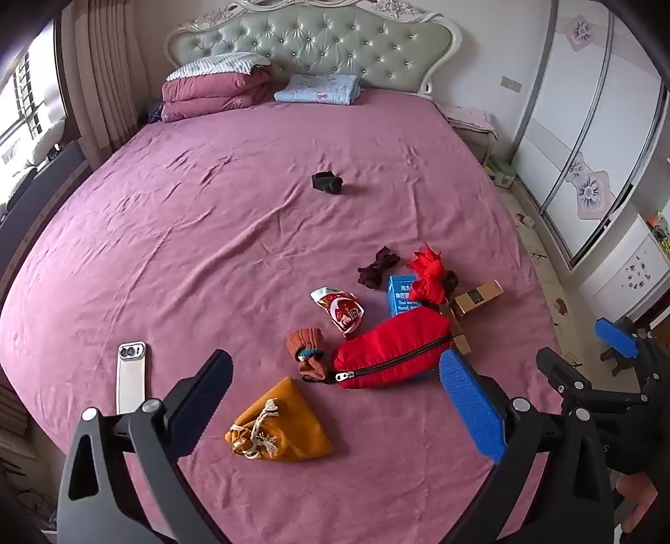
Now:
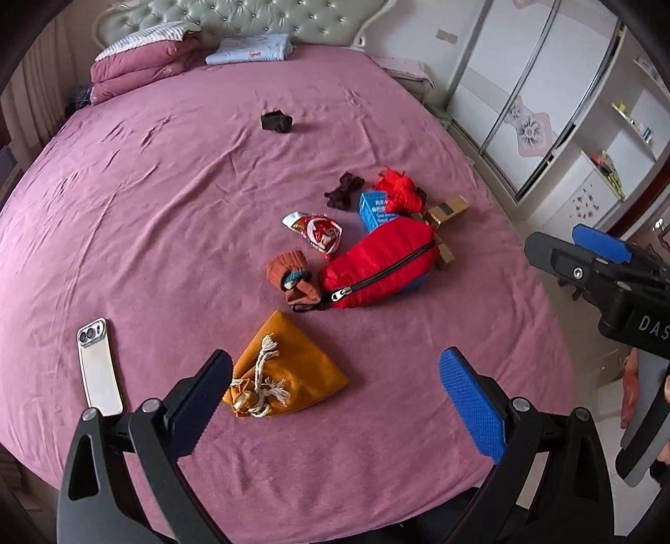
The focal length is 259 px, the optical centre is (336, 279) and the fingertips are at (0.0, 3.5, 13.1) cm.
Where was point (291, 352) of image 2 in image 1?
[289, 416]
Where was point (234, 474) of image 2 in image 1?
[219, 493]
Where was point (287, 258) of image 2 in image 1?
[305, 334]
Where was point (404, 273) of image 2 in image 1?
[408, 366]
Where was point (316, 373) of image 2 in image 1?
[306, 438]
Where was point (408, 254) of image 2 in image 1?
[417, 348]
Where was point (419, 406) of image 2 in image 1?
[392, 484]
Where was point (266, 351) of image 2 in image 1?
[267, 410]
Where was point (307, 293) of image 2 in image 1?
[316, 368]
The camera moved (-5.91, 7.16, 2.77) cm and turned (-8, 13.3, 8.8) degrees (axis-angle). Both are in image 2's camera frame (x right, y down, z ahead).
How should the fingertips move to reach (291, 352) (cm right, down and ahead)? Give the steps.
Match in image 1: (289, 416)
Lens distortion: large, but it mostly cancels out here
With the camera's turn undone = (289, 416) rotated by (8, -13.3, -8.8) degrees = (248, 389)
Parallax in x = 248 - 291 = -43 px
Pixels from centre = 248 - 336 = -88 px
Depth = (focal length * move right - pixels from centre * move ahead) / parallax = (259 * (-5.91) - (-88) * 2.77) / (-43) = (-1530.69 - (-243.76)) / (-43) = -1286.93 / (-43) = 29.9 cm
Right of the camera: about -5.4 cm
Down from the camera: about 8.8 cm
Offset = (right, down, depth) - fingertips = (-5.4, 8.8, 29.9) - (0.0, 3.5, 13.1) = (-5.4, 5.3, 16.8) cm
Between the fingers? no
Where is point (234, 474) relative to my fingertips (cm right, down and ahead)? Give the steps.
Match in image 1: (219, 493)
Lens distortion: too large to triangulate
Estimated depth: about 22.4 cm
Right of the camera: about -12.2 cm
Down from the camera: about 23.2 cm
Offset = (right, down, depth) - fingertips = (-12.2, 23.2, 22.4) - (0.0, 3.5, 13.1) = (-12.2, 19.7, 9.3) cm
Between the fingers? no
